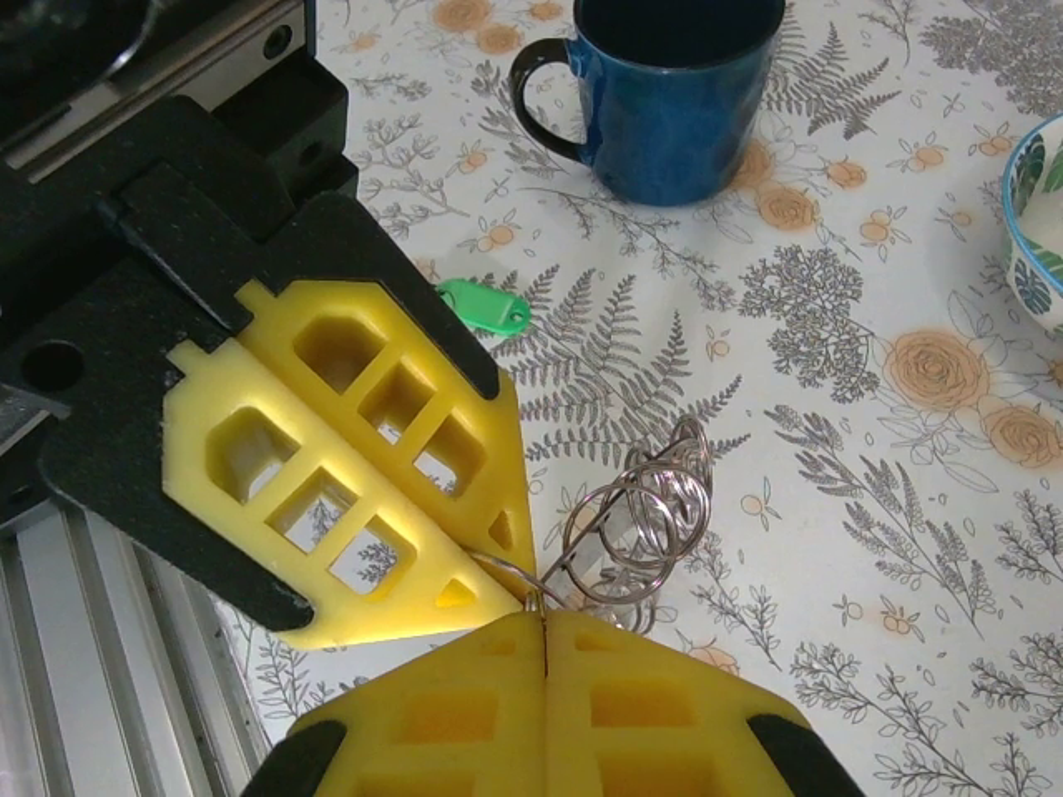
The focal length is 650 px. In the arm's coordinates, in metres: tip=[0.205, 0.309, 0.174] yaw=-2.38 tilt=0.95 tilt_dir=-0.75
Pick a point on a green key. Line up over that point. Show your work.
Green key: pixel (495, 311)
Spot straight below the gripper: (580, 711)
Offset right in the image ≈ -0.031 m
Offset up in the image ≈ 0.172 m
Image right, in the arm's axes = (cos(yaw), sin(yaw)) = (cos(-2.38), sin(-2.38)) = (-0.724, -0.690)
Image up, in the arm's axes = (-sin(yaw), cos(yaw)) = (0.690, -0.724)
Move = offset right × image right + offset up × image up = -0.031 × (-0.724, -0.690) + 0.172 × (0.690, -0.724) = (0.141, -0.103) m
Goal = tip + move = (0.205, 0.309) + (0.141, -0.103) = (0.346, 0.206) m
Length of the move = √(0.141² + (-0.103)²) = 0.175 m
Lined up before the move (within 0.02 m)? 0.175 ≥ 0.02, so no
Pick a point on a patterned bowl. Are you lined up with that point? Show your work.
Patterned bowl: pixel (1035, 166)
Spot straight below the gripper: (580, 711)
Offset right in the image ≈ 0.202 m
Offset up in the image ≈ 0.197 m
Image right, in the arm's axes = (cos(yaw), sin(yaw)) = (cos(-2.38), sin(-2.38)) = (-0.724, -0.690)
Image up, in the arm's axes = (-sin(yaw), cos(yaw)) = (0.690, -0.724)
Move = offset right × image right + offset up × image up = 0.202 × (-0.724, -0.690) + 0.197 × (0.690, -0.724) = (-0.010, -0.282) m
Goal = tip + move = (0.205, 0.309) + (-0.010, -0.282) = (0.195, 0.027) m
Length of the move = √((-0.010)² + (-0.282)²) = 0.282 m
Lined up (within 0.02 m)? 0.282 ≥ 0.02, so no
